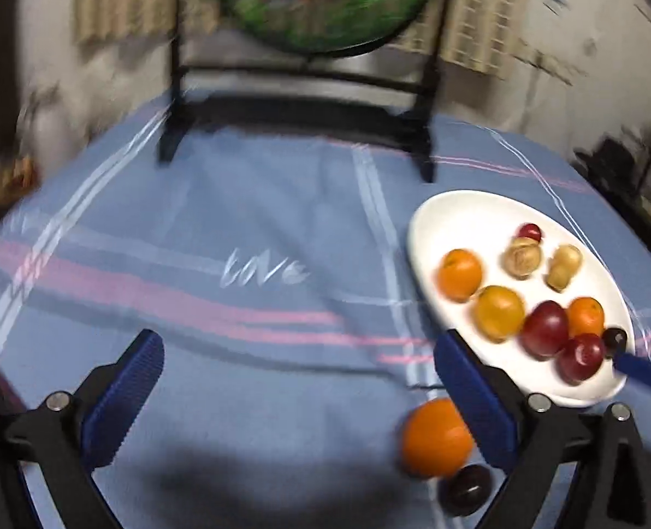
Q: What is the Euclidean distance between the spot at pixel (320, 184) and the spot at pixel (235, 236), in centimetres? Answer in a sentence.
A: Going straight from the spot at pixel (320, 184) to the spot at pixel (235, 236) covers 11.9 centimeters.
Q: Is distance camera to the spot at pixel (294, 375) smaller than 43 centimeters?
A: yes
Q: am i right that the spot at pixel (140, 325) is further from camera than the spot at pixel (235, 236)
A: no
